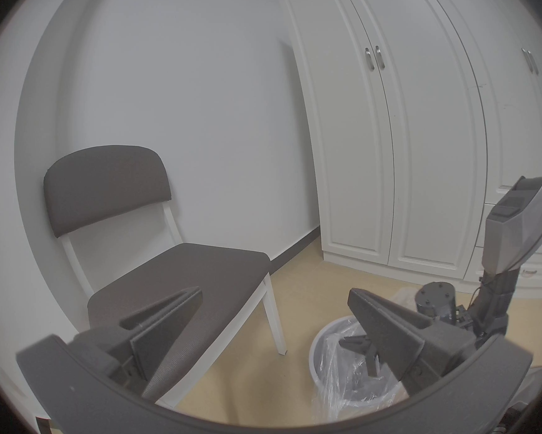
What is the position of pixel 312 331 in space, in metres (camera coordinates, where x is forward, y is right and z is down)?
(0.564, 0.167, 0.465)

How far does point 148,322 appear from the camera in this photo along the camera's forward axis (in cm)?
5.1

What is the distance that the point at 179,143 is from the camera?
54.6cm

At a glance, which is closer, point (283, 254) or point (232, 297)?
point (232, 297)

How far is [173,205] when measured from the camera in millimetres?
564

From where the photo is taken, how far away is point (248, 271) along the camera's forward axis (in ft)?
1.066

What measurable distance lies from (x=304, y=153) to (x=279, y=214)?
49.5cm

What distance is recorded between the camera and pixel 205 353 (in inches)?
8.00

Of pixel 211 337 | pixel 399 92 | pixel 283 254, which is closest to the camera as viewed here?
pixel 211 337

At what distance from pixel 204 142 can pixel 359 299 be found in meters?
0.727

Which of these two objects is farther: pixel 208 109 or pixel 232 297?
pixel 208 109

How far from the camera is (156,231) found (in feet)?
1.691

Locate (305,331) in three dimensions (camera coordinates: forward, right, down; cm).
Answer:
(57.5, 13.9, 46.7)

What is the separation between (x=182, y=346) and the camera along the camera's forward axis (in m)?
0.167

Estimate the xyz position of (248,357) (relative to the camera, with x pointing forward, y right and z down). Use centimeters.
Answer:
(49.3, -8.4, 53.0)

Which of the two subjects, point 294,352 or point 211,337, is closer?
point 211,337

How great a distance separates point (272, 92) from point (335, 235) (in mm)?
935

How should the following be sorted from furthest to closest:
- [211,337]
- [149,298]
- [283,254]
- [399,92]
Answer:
1. [283,254]
2. [399,92]
3. [149,298]
4. [211,337]

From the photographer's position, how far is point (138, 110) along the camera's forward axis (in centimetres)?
41.0

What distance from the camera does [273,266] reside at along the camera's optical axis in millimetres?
991

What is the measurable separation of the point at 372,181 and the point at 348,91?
42.5 centimetres

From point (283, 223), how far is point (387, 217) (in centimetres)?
59.4

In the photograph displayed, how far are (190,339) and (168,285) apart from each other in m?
0.163
